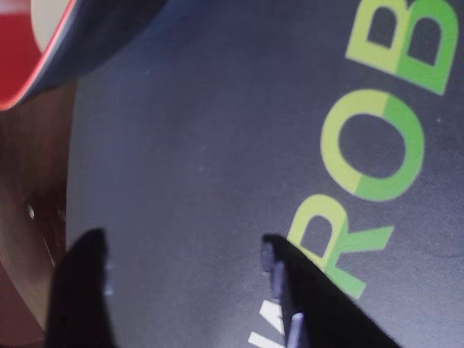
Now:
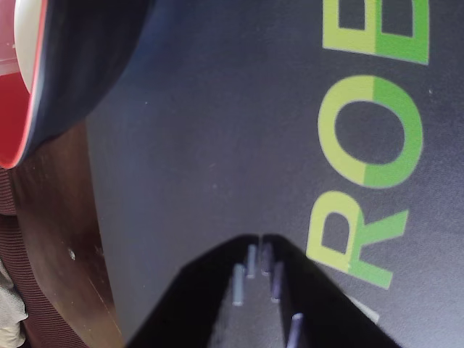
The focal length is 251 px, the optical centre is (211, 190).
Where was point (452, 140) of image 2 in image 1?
moved
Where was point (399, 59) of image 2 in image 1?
moved
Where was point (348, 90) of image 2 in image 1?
moved
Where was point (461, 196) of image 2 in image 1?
moved
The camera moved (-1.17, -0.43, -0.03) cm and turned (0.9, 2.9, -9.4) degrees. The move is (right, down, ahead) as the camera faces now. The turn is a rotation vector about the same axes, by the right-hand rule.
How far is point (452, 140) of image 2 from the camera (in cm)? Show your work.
In image 1: it moved, so can't triangulate
Depth by eye ≈ 8.2 cm
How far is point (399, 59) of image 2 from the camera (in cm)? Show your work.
In image 1: it moved, so can't triangulate
Depth by eye ≈ 8.4 cm
